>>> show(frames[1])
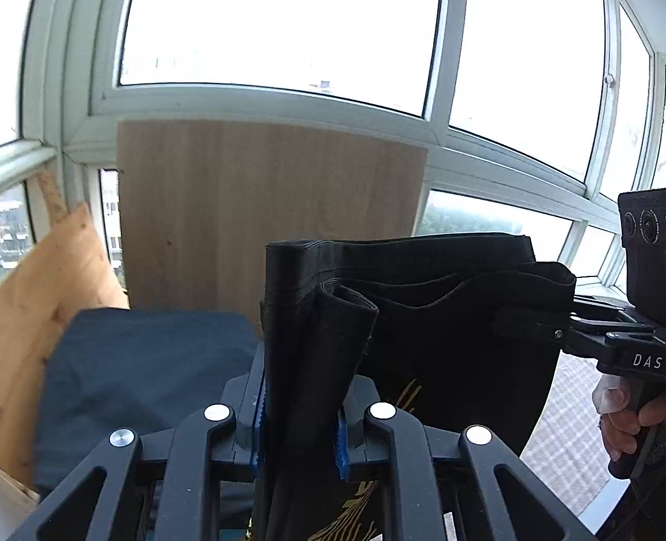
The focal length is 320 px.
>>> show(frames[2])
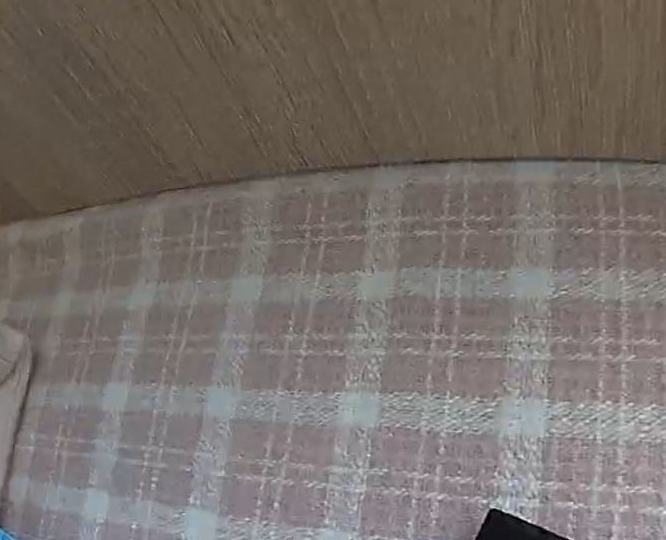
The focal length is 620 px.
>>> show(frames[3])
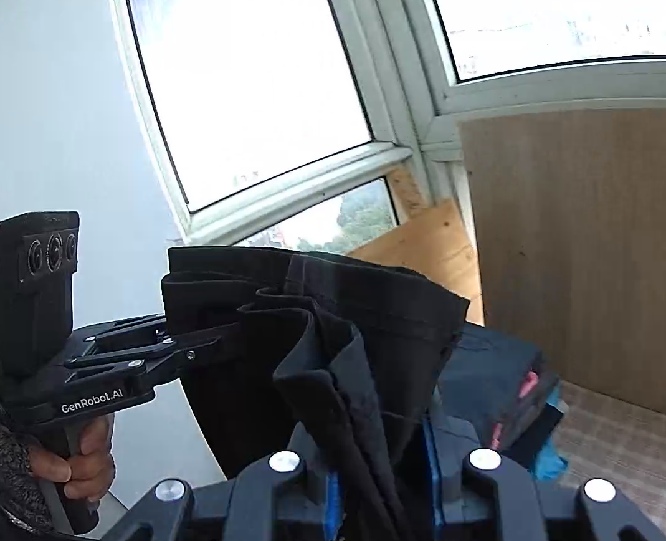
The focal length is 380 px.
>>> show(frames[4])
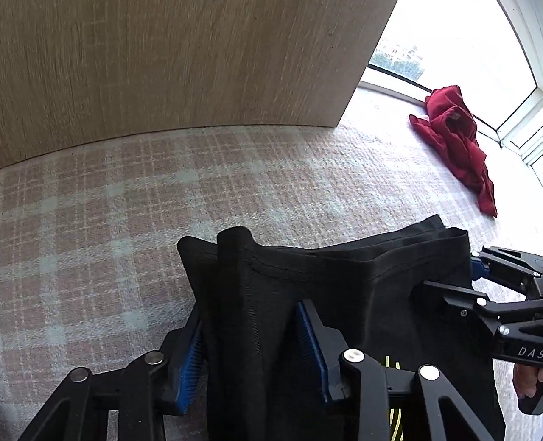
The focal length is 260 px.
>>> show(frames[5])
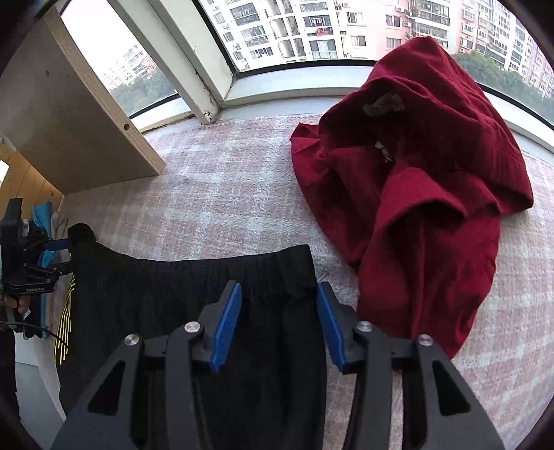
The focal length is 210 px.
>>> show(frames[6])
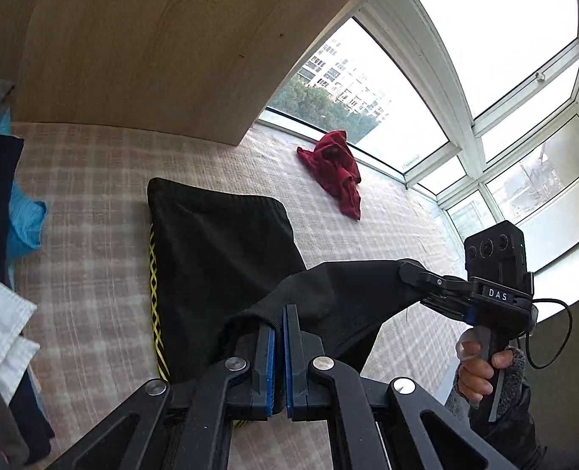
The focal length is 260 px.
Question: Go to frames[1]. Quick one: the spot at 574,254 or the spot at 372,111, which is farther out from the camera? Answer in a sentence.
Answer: Checking the spot at 372,111 against the spot at 574,254, the farther from the camera turns out to be the spot at 574,254.

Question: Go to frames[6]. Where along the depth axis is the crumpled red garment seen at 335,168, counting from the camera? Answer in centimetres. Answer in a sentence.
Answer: The camera sees the crumpled red garment seen at 335,168 at a depth of 60 centimeters.

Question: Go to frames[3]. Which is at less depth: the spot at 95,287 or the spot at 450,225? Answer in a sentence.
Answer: Between the spot at 450,225 and the spot at 95,287, the nearer to the camera turns out to be the spot at 95,287.

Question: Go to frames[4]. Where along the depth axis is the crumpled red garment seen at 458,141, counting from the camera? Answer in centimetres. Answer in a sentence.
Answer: The image puts the crumpled red garment seen at 458,141 at a depth of 31 centimeters.

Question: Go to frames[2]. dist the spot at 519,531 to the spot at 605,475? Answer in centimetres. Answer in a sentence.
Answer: The estimated distance from the spot at 605,475 to the spot at 519,531 is 3 centimeters.

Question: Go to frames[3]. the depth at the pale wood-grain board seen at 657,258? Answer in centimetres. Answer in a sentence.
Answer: The pale wood-grain board seen at 657,258 sits 33 centimeters from the camera.

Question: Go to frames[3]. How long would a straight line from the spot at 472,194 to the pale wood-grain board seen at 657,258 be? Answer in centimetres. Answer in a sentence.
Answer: The estimated distance from the pale wood-grain board seen at 657,258 to the spot at 472,194 is 29 centimeters.

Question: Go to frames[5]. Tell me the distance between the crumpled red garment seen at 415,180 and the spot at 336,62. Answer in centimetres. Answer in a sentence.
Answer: As the crow flies, the crumpled red garment seen at 415,180 to the spot at 336,62 is 18 centimeters.

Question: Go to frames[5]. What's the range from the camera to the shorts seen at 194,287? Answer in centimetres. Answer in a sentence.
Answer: The shorts seen at 194,287 have a depth from the camera of 14 centimeters.

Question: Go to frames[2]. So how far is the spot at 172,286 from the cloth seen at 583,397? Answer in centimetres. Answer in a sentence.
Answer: The 3D distance between the spot at 172,286 and the cloth seen at 583,397 comes to 17 centimeters.

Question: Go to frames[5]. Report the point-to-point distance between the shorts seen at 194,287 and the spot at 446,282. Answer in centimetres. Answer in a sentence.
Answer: The distance from the shorts seen at 194,287 to the spot at 446,282 is 16 centimeters.

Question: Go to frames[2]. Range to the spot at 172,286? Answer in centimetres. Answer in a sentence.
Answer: Along the camera's viewing axis, the spot at 172,286 is 26 centimeters out.

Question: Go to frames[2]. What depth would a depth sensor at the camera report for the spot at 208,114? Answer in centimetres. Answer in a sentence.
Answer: The distance between the lens and the spot at 208,114 is 25 centimeters.

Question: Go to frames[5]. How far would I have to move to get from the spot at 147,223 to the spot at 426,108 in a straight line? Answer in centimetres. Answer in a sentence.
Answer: The Euclidean distance from the spot at 147,223 to the spot at 426,108 measures 25 centimeters.

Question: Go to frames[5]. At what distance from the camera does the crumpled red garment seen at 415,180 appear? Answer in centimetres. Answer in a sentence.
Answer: The crumpled red garment seen at 415,180 sits 8 centimeters from the camera.

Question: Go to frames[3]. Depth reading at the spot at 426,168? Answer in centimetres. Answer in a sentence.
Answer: The range from the camera to the spot at 426,168 is 65 centimeters.

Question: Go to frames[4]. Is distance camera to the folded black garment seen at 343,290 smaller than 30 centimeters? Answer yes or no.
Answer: Yes

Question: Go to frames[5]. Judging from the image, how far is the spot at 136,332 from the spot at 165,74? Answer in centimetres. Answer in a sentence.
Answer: Taking depth into account, the spot at 136,332 and the spot at 165,74 are 25 centimeters apart.

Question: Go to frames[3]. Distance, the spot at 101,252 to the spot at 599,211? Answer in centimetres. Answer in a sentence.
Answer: Between the spot at 101,252 and the spot at 599,211, the distance is 61 centimeters.

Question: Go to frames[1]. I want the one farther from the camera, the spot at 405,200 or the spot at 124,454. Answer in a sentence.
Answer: Between the spot at 405,200 and the spot at 124,454, the more distant from the lens is the spot at 405,200.

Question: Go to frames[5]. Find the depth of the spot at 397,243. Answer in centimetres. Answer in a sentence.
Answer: The image puts the spot at 397,243 at a depth of 9 centimeters.

